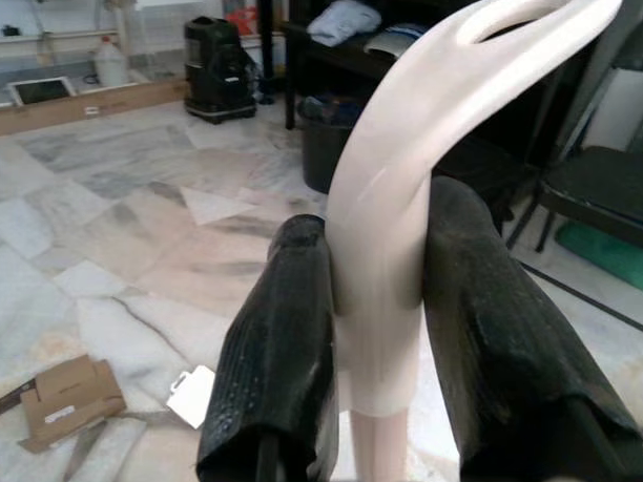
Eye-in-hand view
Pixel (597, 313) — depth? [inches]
45.4 inches.
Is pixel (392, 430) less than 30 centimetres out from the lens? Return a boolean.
True
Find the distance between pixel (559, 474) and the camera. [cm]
7.6 centimetres.
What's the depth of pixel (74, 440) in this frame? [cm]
79.7 centimetres.
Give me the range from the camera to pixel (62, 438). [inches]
30.9 inches.
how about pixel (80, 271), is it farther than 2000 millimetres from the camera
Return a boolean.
False
